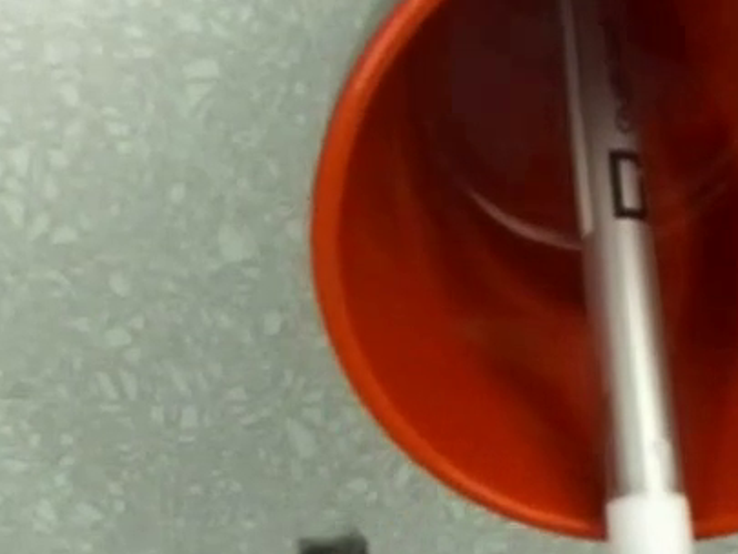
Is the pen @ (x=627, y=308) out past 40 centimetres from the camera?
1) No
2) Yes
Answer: 1) No
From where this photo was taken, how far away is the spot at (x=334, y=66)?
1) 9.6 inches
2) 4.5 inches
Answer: 1) 9.6 inches
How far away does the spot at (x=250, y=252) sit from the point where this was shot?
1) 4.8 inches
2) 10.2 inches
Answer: 2) 10.2 inches
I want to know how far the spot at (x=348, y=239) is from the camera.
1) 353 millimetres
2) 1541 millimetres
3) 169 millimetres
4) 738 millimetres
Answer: 3) 169 millimetres
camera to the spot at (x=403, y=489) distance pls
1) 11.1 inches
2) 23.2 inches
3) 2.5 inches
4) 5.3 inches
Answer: 1) 11.1 inches
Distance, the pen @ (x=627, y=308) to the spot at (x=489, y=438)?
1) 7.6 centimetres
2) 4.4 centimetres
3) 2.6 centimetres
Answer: 3) 2.6 centimetres
